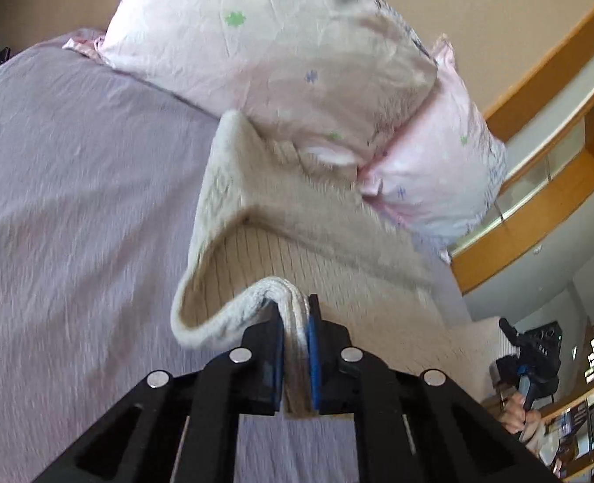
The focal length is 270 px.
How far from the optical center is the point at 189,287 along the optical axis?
178mm

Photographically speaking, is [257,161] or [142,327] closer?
[142,327]

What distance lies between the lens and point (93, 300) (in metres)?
0.140

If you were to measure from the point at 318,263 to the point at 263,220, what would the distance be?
8.4 cm

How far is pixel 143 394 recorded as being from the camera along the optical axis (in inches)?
2.26

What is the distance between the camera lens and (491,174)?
0.562 m

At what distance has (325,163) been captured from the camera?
1.477 feet

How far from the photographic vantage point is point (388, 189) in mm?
553

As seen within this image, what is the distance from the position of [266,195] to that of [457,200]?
0.519 m

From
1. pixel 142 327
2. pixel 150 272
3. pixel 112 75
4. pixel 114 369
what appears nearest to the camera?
pixel 114 369

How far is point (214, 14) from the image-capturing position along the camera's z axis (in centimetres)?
23.8

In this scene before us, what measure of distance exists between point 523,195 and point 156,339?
1.983 metres

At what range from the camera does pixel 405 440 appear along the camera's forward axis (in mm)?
46

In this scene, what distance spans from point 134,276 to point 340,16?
403mm

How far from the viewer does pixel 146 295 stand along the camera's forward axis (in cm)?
17.0

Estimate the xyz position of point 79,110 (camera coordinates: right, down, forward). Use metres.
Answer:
(-0.230, -0.137, 0.191)

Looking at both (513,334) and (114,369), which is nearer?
(114,369)

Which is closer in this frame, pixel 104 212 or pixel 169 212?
pixel 104 212

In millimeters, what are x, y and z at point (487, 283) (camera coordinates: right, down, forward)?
(1328, 297, 1543)

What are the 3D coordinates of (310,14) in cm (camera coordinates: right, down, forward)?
(1.9, -30.4, 27.0)

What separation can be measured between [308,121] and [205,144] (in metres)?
0.165

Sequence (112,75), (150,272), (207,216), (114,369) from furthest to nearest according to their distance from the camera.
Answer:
(112,75) > (207,216) > (150,272) > (114,369)

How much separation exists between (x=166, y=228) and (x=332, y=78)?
307mm
